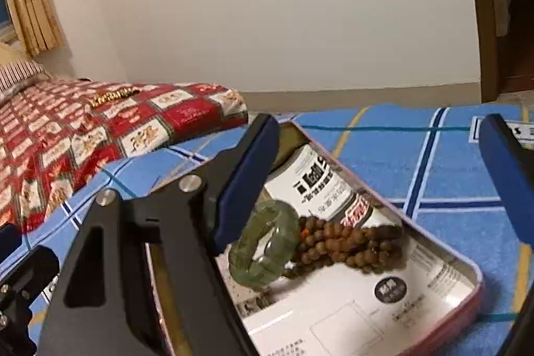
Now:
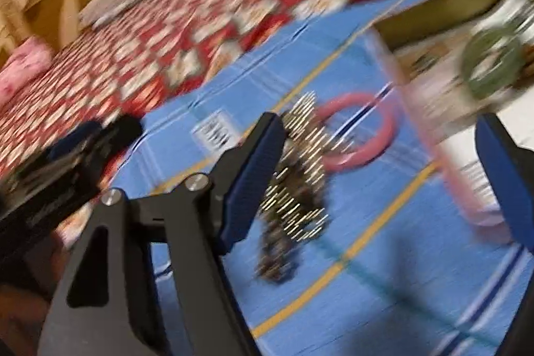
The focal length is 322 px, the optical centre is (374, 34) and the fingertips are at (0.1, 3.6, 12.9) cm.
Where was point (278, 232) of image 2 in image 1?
out of view
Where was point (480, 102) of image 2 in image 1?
[257, 289]
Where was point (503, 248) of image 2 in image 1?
out of view
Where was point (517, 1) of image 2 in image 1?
[312, 156]
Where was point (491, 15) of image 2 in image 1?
[285, 171]
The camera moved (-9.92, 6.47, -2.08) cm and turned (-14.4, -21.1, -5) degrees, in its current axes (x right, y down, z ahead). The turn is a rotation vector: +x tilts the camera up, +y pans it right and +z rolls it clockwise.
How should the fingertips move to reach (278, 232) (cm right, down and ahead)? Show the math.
In image 1: out of view, so can't triangulate
Depth by eye ≈ 15.9 cm
Right of the camera ≈ -5.7 cm
Down from the camera ≈ 11.8 cm
From the fingertips = (right, down, depth) - fingertips = (-5.7, 11.8, 15.9) - (0.1, 3.6, 12.9) = (-5.8, 8.2, 3.0) cm
Between the fingers? no
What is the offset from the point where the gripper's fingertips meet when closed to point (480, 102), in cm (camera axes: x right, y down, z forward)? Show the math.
In image 1: (257, 289)
Lens distortion: too large to triangulate
Depth by eye ≈ 22.1 cm
Right of the camera ≈ 7.7 cm
Down from the camera ≈ 4.9 cm
From the fingertips = (right, down, depth) - fingertips = (7.7, 4.9, 22.1) - (0.1, 3.6, 12.9) = (7.6, 1.3, 9.2) cm
Between the fingers? no
